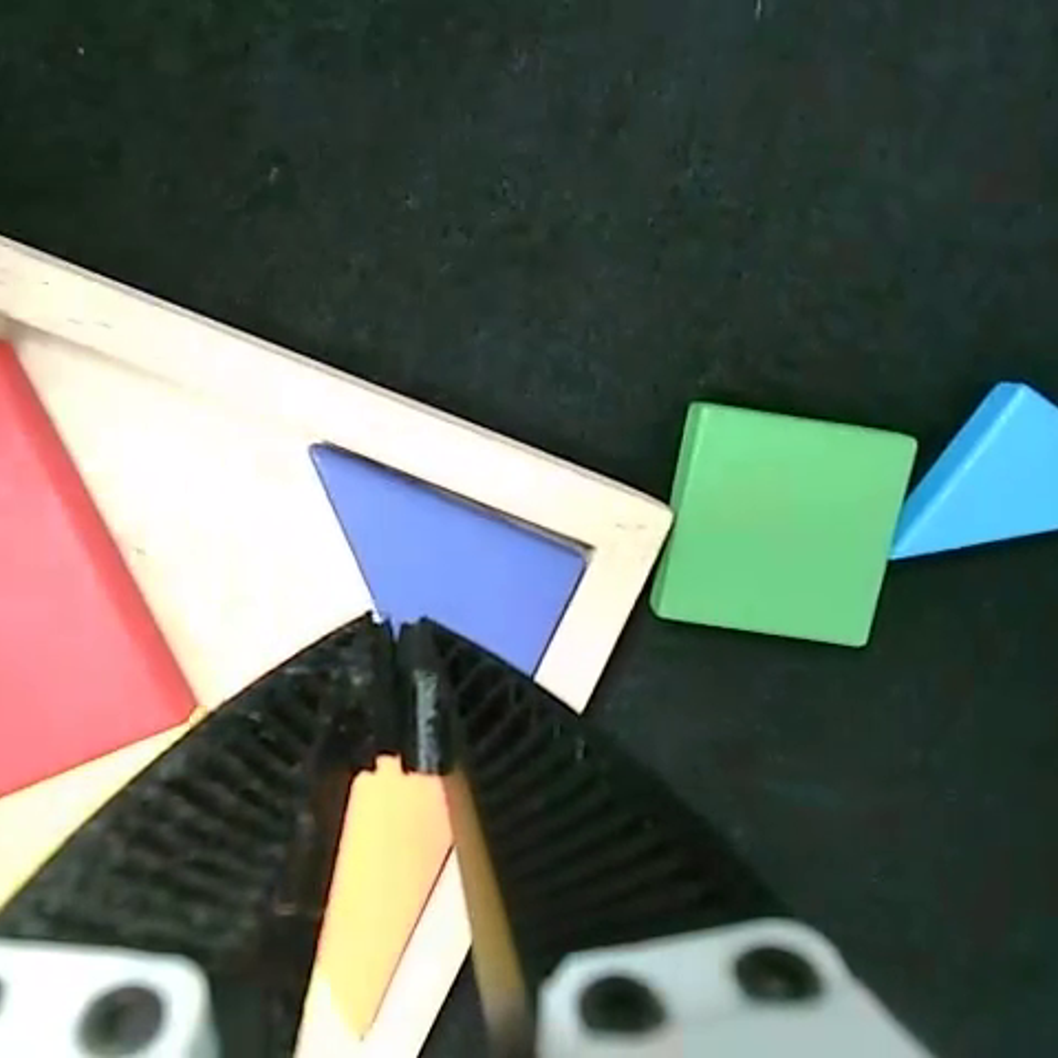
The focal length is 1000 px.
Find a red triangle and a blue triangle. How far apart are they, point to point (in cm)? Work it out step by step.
Red triangle: at (27, 666), depth ≈ 16.7 cm
Blue triangle: at (1023, 472), depth ≈ 16.2 cm
Offset across the image ≈ 16.6 cm
Depth offset = 16.7 - 16.2 = 0.5 cm
Distance = sqrt(offset across the image^2 + depth offset^2) = sqrt(16.6^2 + 0.5^2) = 16.6 cm
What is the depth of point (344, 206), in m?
0.159
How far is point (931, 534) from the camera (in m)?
0.164
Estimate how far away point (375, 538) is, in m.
0.167
